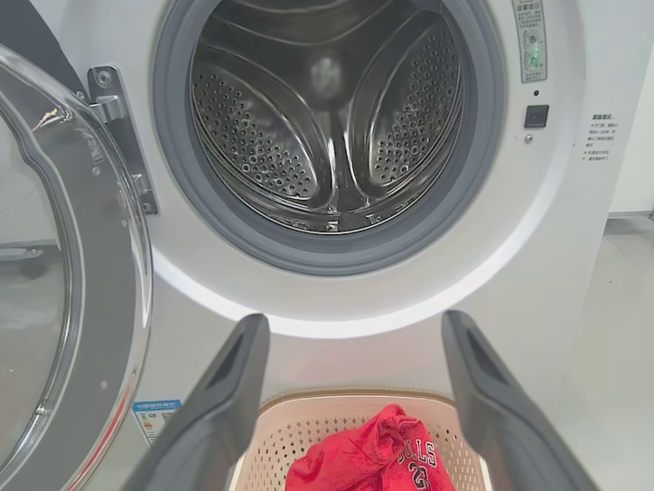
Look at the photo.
Operator: How far from the camera would you say pixel (37,185) is? Report lengths in inches.
Robot: Its depth is about 10.8 in.
Operator: What's the depth to pixel (648,165)? Report lengths in inches.
Robot: 39.8 in from the camera.
Operator: What's the range from the camera to pixel (409,220)? Report lengths in inches.
Robot: It's roughly 18.0 in from the lens.
Operator: how far apart pixel (147,291) and pixel (648,165)
Report lengths in inches.
Robot: Straight line: 45.5 in.
Operator: At what distance from the camera does pixel (632,79) appear? Report lengths in inches.
Robot: 14.7 in, roughly.
Operator: What is the distance between the camera and pixel (48,17)? Report lengths in inches.
Robot: The depth is 14.1 in.
Operator: Say the depth of pixel (147,291). Report lengths in inches.
Robot: Somewhere near 11.5 in.
Operator: Could you estimate how far pixel (152,414) is from the camera? Report lengths in inches.
Robot: I'd estimate 21.5 in.
